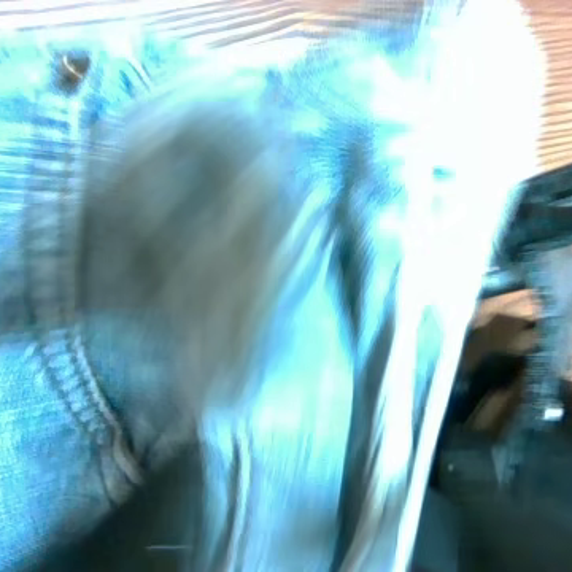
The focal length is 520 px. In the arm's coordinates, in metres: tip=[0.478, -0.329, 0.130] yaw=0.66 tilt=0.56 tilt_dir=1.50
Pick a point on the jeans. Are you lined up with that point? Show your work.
Jeans: at (5, 418)
Going straight down, the gripper lands at: (210, 354)
Error right in the image ~ -0.073 m
Error up in the image ~ -0.019 m
Image right, in the arm's axes = (cos(yaw), sin(yaw)) = (cos(0.66), sin(0.66)) = (0.790, 0.613)
Image up, in the arm's axes = (-sin(yaw), cos(yaw)) = (-0.613, 0.790)
Move = error right * image right + error up * image up = -0.073 * (0.790, 0.613) + (-0.019) * (-0.613, 0.790) = (-0.046, -0.060) m
New position = tip + move = (0.478, -0.329) + (-0.046, -0.060) = (0.432, -0.389) m
Length of the move = sqrt((-0.046)**2 + (-0.060)**2) = 0.076 m
Lined up (within 0.02 m)? 0.076 >= 0.02, so no
